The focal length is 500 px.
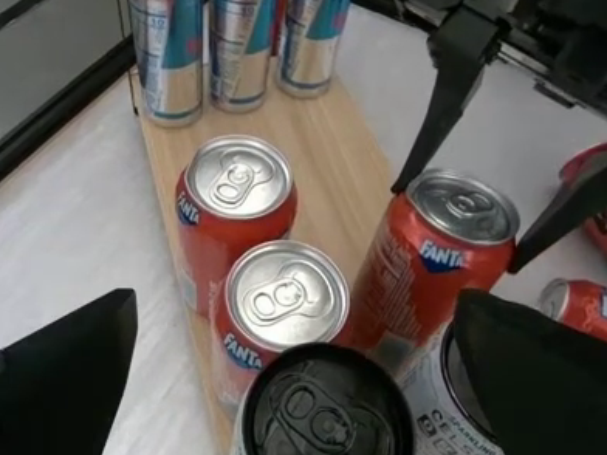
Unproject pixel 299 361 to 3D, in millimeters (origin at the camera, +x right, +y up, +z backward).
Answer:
(-2, -45, -169)

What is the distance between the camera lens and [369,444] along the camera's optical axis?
157mm

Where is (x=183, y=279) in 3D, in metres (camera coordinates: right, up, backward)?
(-0.079, -0.034, -0.323)

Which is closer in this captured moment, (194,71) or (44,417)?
(44,417)

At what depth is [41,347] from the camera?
71 mm

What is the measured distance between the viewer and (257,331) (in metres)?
0.207

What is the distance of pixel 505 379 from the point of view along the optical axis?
3.65 inches

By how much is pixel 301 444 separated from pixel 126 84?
452mm

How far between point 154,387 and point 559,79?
0.300m

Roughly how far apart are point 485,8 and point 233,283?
0.534 ft

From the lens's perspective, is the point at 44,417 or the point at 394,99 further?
the point at 394,99

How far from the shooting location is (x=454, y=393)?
0.172 metres

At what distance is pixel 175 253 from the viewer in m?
0.355

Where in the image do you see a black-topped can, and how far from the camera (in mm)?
(322, 421), 158 mm

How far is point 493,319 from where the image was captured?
96 millimetres

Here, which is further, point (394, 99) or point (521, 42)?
point (394, 99)

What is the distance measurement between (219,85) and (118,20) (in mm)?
1839

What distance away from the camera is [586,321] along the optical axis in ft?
1.202
